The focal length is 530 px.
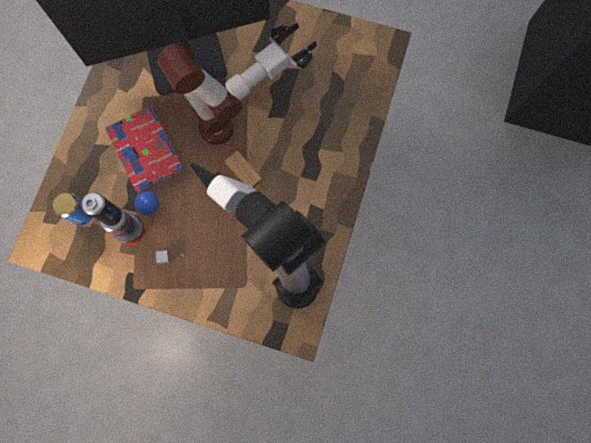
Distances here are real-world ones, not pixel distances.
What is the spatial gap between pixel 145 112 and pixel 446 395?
4.938 ft

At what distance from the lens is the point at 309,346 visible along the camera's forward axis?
1419mm

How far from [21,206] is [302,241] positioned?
1.731 meters

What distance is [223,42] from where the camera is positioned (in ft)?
5.287

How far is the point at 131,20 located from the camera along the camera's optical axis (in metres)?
1.332

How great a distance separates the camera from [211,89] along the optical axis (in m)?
1.240

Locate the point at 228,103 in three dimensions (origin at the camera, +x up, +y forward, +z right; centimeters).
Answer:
(28.9, 129.7, -16.5)

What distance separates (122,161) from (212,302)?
1.565 ft

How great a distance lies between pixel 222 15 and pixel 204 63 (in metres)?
0.201

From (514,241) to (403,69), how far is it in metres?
0.871

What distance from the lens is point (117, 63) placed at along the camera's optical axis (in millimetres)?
1596

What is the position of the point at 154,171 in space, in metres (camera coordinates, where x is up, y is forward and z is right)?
(0.140, 1.494, -0.400)

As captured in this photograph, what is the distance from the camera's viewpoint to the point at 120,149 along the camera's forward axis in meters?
1.508

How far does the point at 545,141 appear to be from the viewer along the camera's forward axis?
2281mm

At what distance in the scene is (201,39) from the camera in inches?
63.11

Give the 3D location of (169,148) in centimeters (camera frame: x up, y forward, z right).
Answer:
(20.7, 150.9, -36.1)

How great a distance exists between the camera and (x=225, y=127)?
146.5 centimetres

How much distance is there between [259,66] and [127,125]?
45.7 cm
